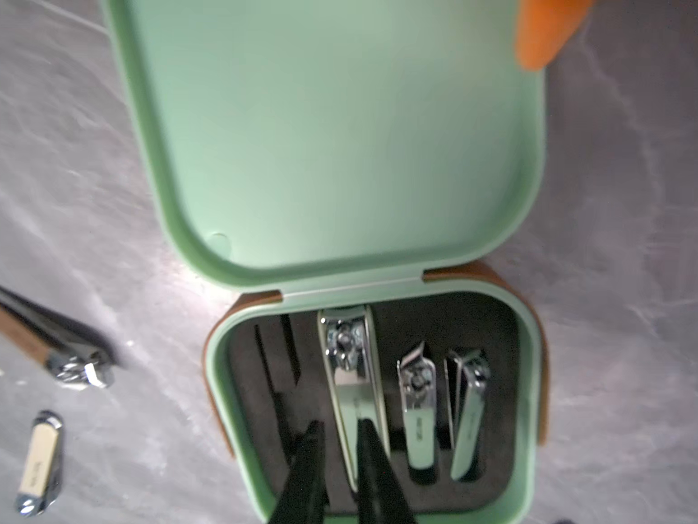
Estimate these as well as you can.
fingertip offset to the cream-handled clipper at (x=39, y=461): 14 centimeters left, 6 centimeters down and 3 centimeters forward.
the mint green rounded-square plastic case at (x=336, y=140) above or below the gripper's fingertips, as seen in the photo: Above.
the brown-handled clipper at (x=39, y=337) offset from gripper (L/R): 11 centimeters left.
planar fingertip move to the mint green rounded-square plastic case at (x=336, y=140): 0 centimeters right and 8 centimeters up.
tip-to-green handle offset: 1 centimeter right, 2 centimeters up and 2 centimeters forward.
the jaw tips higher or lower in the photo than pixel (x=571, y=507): Higher.
